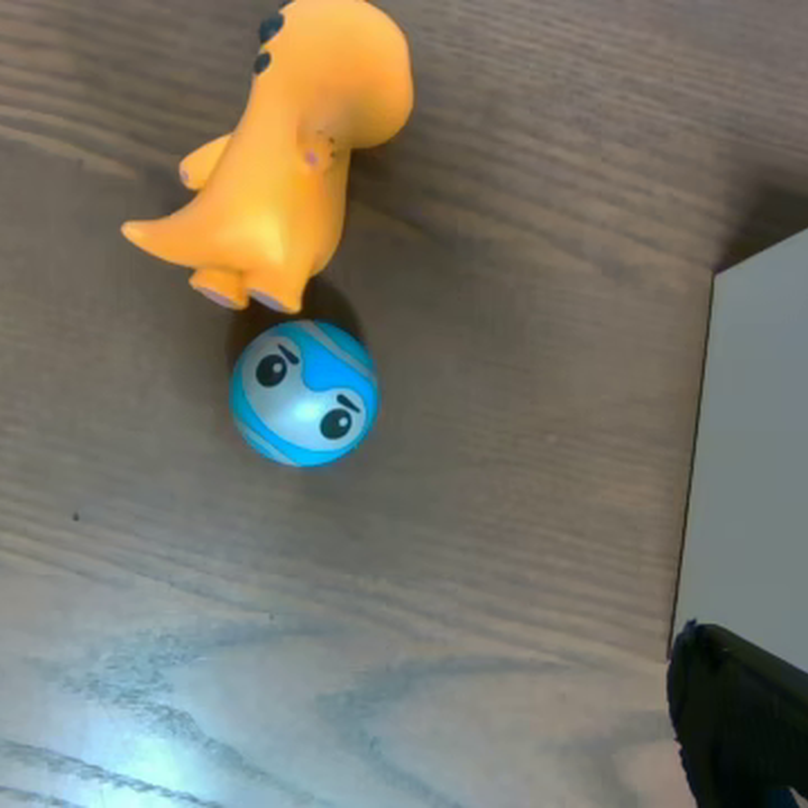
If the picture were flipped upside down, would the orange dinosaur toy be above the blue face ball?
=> No.
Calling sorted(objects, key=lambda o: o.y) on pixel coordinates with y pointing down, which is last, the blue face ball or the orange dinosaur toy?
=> The blue face ball.
